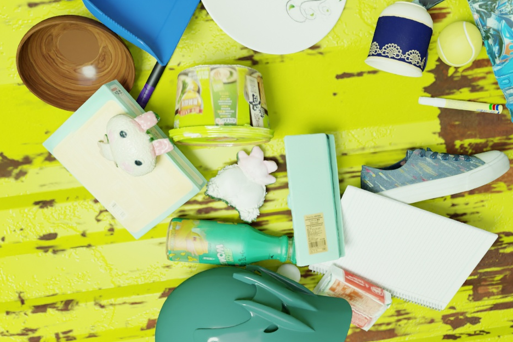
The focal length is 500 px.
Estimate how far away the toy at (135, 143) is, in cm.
67.3
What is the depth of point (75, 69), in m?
0.666
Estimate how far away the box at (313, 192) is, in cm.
73.7
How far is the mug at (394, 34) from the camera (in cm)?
74.0
